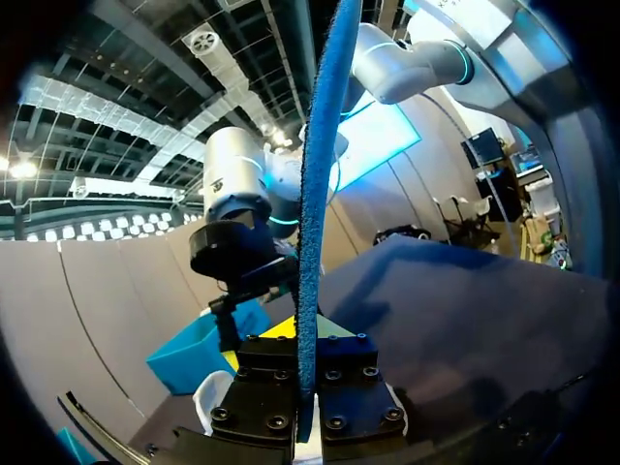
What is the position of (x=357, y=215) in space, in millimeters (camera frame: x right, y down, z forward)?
(539, -238, 2183)

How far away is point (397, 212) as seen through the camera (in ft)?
6.665

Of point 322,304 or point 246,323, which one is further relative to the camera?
point 322,304

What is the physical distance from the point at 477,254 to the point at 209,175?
21.75 inches

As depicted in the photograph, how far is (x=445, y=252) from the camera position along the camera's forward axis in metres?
0.475

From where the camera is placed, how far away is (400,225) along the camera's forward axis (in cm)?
203.5

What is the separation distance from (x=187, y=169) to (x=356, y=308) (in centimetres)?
654.8

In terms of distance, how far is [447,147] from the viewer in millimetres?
1836

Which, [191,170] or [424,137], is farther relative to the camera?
[191,170]

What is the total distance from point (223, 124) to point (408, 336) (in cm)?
605.0

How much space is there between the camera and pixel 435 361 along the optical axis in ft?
0.657

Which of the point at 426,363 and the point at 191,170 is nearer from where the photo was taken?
the point at 426,363

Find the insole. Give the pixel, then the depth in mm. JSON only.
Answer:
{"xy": [319, 195], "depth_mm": 54}

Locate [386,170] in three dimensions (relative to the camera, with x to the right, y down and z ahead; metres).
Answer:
(0.825, -0.717, 1.990)

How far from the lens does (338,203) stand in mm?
2278

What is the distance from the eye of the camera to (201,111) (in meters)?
3.489

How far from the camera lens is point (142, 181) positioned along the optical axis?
4.105 m

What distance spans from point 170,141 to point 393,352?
5.409m
